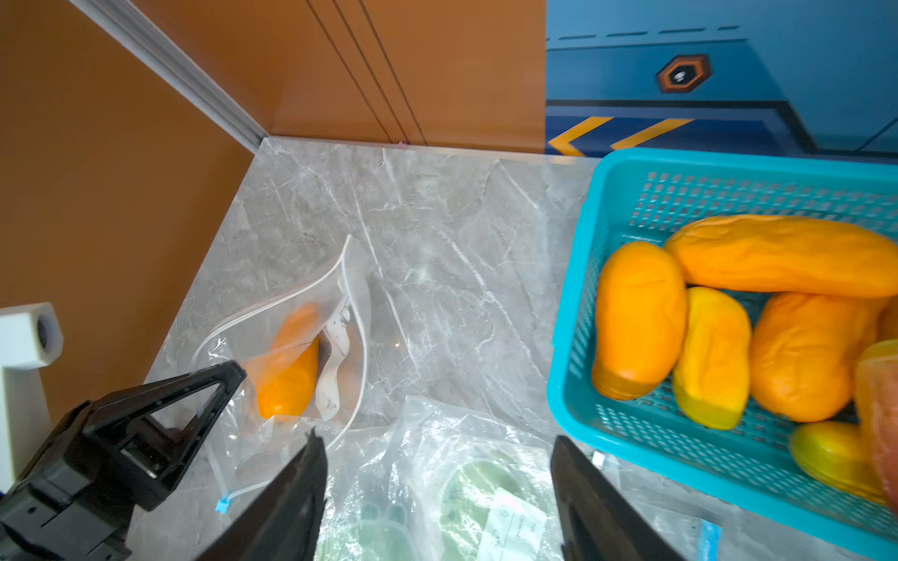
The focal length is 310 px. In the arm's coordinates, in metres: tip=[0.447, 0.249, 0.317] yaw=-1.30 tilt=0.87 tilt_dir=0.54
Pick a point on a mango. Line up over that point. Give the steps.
Mango: pixel (289, 374)
Spot straight below the gripper: (518, 418)
Gap right in the image ≈ -0.263 m
Gap up in the image ≈ 0.043 m
Image right, in the arm's axes = (cos(yaw), sin(yaw)) = (cos(-1.30), sin(-1.30)) = (0.267, -0.964)
Image up, in the arm's axes = (-sin(yaw), cos(yaw)) = (0.964, 0.267)
Move = gap right × image right + gap up × image up = -0.263 × (0.267, -0.964) + 0.043 × (0.964, 0.267) = (-0.029, 0.265) m
Target = tip + move = (0.447, 0.249) + (-0.029, 0.265) = (0.418, 0.514) m
Distance to move = √((-0.029)² + 0.265²) = 0.267 m
Already lined up (within 0.02 m)? 0.267 ≥ 0.02, so no
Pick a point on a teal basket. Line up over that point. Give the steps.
Teal basket: pixel (574, 350)
Spot straight below the gripper: (518, 418)
Gap right in the image ≈ 0.062 m
Gap up in the image ≈ 0.060 m
Image right, in the arm's axes = (cos(yaw), sin(yaw)) = (cos(-1.30), sin(-1.30)) = (0.267, -0.964)
Image up, in the arm's axes = (-sin(yaw), cos(yaw)) = (0.964, 0.267)
Move = gap right × image right + gap up × image up = 0.062 × (0.267, -0.964) + 0.060 × (0.964, 0.267) = (0.074, -0.044) m
Target = tip + move = (0.447, 0.249) + (0.074, -0.044) = (0.521, 0.205) m
Distance to move = √(0.074² + (-0.044)²) = 0.086 m
Already lined up (within 0.02 m)? 0.086 ≥ 0.02, so no
